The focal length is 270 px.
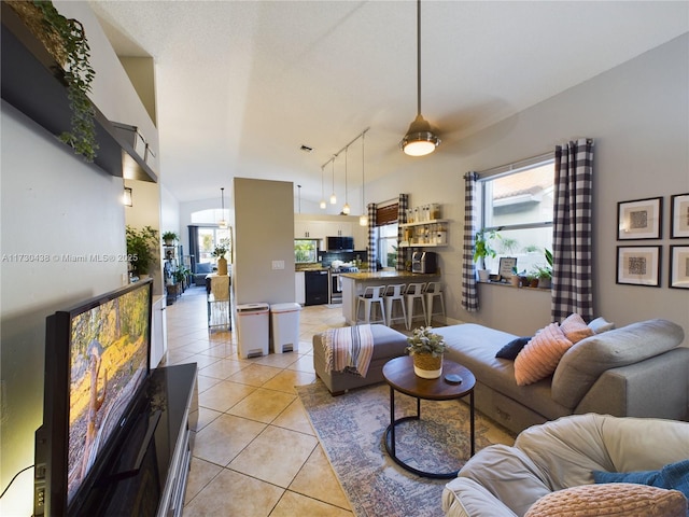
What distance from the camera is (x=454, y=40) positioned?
243cm

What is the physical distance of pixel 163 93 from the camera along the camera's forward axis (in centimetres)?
329

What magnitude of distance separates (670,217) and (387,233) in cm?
470

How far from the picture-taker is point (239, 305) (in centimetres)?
360

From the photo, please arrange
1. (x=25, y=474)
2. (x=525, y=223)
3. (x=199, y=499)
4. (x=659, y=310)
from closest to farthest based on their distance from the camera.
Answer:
(x=25, y=474)
(x=199, y=499)
(x=659, y=310)
(x=525, y=223)

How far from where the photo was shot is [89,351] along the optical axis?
92cm

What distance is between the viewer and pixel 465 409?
7.50 ft

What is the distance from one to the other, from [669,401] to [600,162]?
2.31 metres

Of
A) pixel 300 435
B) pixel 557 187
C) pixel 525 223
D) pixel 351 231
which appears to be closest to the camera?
pixel 300 435

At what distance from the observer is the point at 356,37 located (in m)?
2.42

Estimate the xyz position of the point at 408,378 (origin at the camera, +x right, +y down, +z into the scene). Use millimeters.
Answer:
(430, 806, 1826)

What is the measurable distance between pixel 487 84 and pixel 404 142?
1.68m

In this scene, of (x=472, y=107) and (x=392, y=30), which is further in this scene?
(x=472, y=107)

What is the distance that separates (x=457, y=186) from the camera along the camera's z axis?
4469 millimetres

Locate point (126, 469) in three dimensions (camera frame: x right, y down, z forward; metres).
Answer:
(-0.86, 0.83, 1.07)

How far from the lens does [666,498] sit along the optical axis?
61 centimetres

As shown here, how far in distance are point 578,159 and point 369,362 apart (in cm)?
302

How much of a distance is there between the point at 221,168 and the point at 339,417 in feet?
19.7

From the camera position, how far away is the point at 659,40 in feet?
7.61

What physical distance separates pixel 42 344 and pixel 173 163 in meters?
5.81

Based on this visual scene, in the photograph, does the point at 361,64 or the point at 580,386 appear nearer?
the point at 580,386

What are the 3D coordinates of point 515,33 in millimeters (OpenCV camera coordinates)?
(1466, -1929, 2336)

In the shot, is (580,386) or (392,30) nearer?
(580,386)
